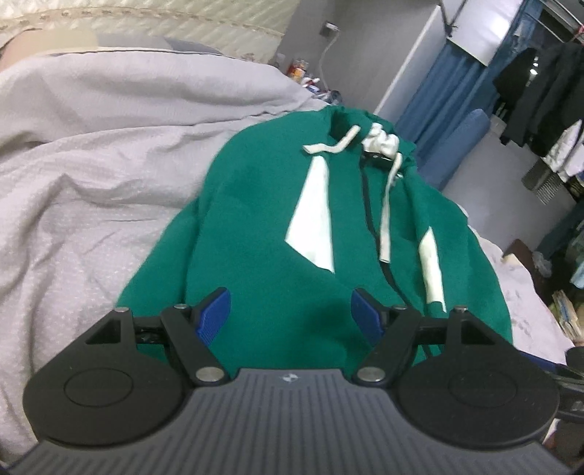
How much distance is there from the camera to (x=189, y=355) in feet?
0.215

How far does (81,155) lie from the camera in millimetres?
202

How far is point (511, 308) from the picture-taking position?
0.393 metres

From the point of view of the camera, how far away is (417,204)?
422 millimetres

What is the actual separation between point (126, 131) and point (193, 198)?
144mm

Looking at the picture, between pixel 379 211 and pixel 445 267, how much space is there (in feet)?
0.493

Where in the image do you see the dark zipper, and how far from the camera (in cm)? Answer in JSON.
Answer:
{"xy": [367, 205], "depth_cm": 44.7}

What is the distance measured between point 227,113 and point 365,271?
39.0cm

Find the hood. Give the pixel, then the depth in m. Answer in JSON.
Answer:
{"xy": [381, 137], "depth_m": 0.606}

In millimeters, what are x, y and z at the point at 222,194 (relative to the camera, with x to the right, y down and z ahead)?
(-61, -33, 230)

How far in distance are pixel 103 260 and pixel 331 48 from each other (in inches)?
58.88

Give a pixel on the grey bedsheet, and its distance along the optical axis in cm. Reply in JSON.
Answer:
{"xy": [91, 175], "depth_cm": 20.0}

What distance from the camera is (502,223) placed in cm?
187.2

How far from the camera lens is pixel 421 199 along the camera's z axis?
434 millimetres

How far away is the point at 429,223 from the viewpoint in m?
0.383

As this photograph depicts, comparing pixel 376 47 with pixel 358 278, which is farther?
pixel 376 47

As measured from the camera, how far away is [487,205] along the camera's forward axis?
6.231ft

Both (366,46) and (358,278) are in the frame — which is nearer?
(358,278)

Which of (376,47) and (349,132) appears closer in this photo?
(349,132)

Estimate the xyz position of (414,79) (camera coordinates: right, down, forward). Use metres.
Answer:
(0.773, -0.969, 1.418)
